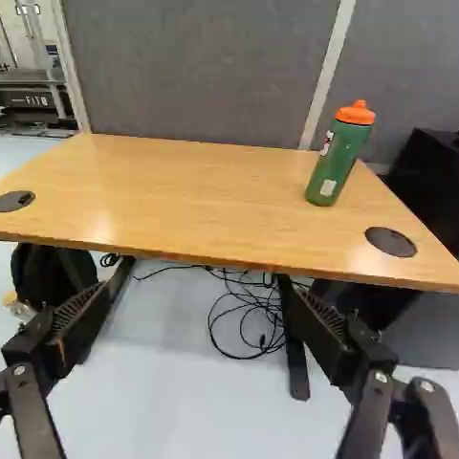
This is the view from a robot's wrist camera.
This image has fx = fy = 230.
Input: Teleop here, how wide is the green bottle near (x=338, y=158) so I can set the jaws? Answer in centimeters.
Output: 7 cm
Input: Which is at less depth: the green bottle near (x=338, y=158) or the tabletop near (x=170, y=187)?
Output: the green bottle
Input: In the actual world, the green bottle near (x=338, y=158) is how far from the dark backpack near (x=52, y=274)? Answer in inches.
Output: 37 in
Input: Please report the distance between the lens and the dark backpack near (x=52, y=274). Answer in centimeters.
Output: 81 cm
